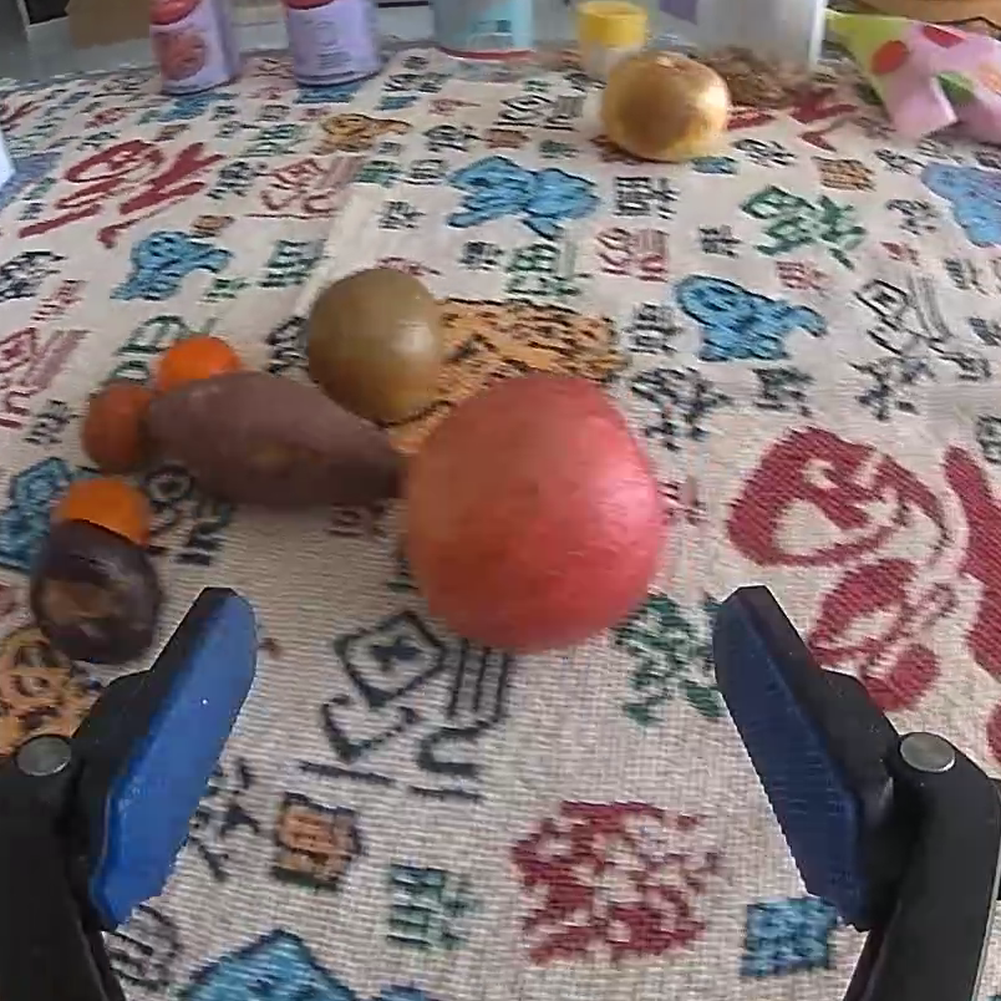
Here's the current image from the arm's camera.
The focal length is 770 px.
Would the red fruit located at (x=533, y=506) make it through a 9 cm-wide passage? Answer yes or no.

yes

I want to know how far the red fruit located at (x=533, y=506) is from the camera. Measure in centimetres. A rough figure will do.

15 cm, roughly.

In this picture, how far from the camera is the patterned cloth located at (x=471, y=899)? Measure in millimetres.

Somewhere near 143 mm.

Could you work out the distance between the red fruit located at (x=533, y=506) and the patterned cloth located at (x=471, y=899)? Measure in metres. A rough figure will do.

My estimate is 0.09 m.

